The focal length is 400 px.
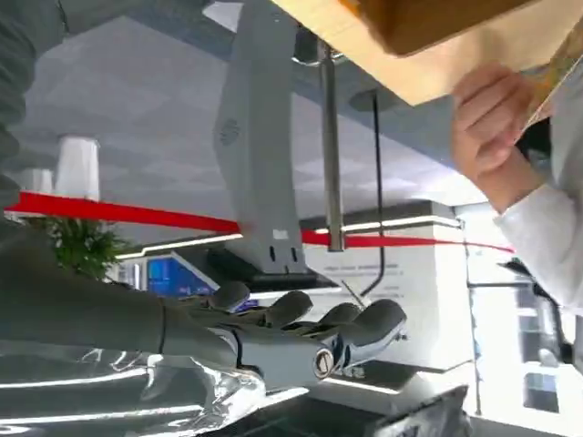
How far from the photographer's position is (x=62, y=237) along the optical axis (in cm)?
246.3

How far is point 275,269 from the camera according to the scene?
4.081ft

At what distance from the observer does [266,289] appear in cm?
116.7

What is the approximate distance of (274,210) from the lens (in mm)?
1303

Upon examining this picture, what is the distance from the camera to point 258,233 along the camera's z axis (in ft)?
4.07

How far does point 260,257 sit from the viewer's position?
1.22 meters

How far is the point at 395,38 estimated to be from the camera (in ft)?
0.71
